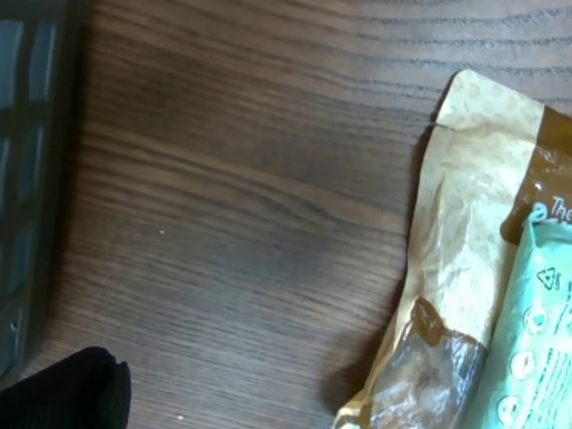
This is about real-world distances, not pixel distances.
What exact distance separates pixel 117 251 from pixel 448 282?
0.515 ft

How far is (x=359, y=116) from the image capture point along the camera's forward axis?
221 mm

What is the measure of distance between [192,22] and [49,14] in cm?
6.1

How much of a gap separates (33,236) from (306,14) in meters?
0.141

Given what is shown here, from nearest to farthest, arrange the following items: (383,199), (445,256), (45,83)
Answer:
(45,83) < (445,256) < (383,199)

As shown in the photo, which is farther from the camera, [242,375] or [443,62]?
[242,375]

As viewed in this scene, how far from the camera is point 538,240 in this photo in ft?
0.625

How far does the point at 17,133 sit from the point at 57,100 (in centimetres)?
3.2

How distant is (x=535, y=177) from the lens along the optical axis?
20.1cm

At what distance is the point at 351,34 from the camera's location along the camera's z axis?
211mm

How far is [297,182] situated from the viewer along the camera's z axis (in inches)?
9.20

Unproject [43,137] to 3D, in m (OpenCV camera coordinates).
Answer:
(-0.087, -0.028, 0.195)

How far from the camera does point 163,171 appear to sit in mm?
240

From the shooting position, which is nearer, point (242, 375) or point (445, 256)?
point (445, 256)

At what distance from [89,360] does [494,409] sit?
0.539 ft

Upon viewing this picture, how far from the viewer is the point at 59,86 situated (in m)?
0.200

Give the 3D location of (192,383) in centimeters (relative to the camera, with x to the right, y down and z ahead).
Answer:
(-4.7, 8.8, 27.3)

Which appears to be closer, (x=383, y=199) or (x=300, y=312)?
(x=383, y=199)

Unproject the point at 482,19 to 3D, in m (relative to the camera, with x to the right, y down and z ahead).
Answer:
(0.084, -0.084, 0.202)

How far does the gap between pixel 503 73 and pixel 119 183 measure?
0.598ft

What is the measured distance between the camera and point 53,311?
270mm

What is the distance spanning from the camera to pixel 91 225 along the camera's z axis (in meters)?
0.253

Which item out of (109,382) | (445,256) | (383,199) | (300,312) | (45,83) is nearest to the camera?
(109,382)
